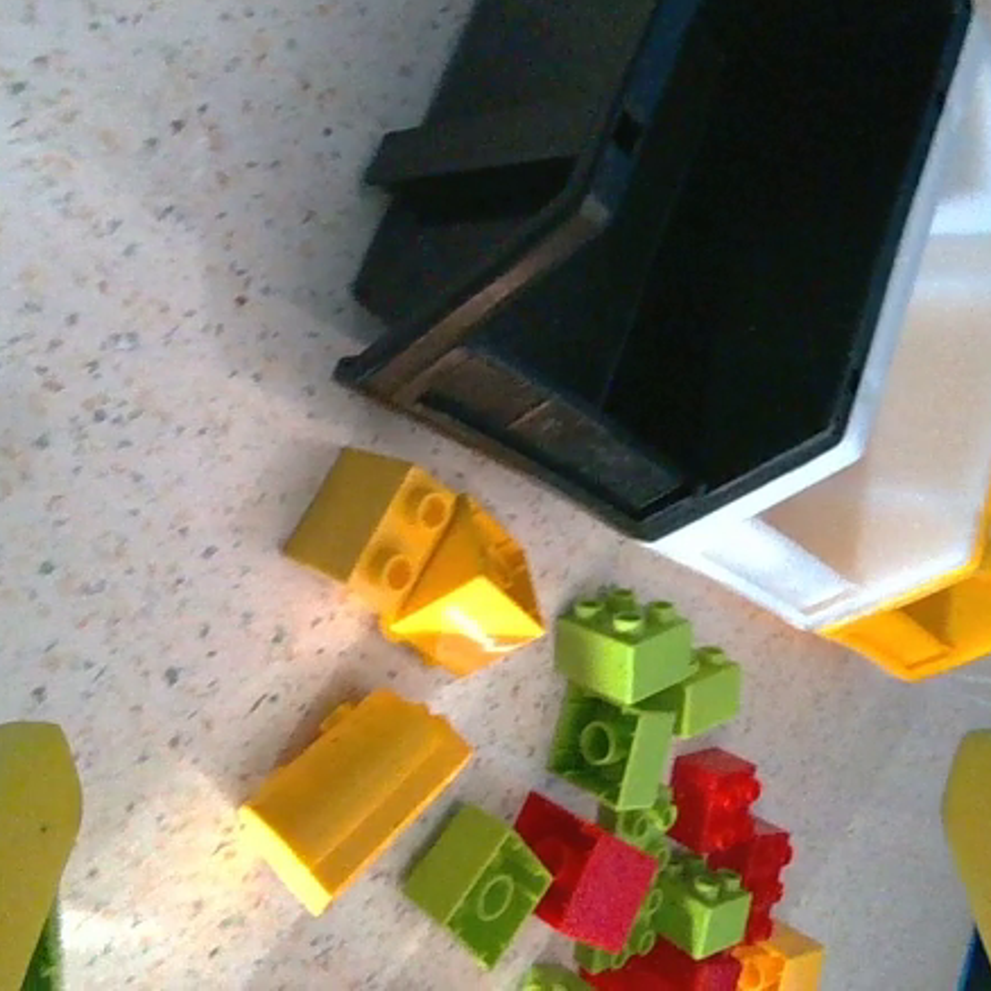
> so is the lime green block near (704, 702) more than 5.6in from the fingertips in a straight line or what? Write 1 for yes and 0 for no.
1
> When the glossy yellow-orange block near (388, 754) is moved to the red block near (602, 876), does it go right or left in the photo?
right
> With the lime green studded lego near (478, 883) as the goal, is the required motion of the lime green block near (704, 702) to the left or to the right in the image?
left
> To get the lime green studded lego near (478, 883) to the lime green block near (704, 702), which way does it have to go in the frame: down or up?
up
